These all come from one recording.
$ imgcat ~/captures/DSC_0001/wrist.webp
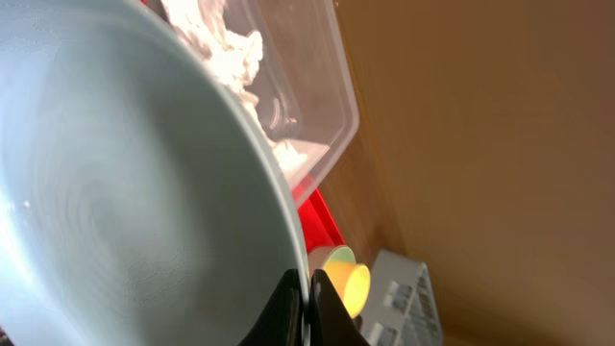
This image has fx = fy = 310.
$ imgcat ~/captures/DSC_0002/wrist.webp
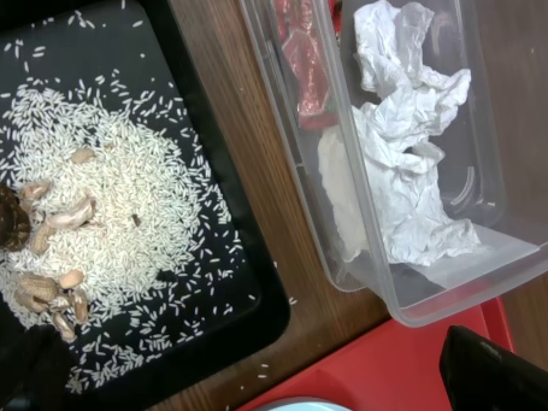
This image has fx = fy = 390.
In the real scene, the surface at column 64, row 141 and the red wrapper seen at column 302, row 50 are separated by 0.179 metres, point to point.
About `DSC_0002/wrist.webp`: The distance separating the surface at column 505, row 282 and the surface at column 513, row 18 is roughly 0.201 metres.
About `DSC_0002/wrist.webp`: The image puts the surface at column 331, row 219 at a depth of 0.319 metres.
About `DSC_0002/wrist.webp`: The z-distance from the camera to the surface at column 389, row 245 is 0.297 metres.
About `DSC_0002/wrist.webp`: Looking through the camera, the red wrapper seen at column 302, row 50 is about 0.286 metres away.
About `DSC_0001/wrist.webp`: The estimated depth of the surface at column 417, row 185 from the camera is 0.671 metres.
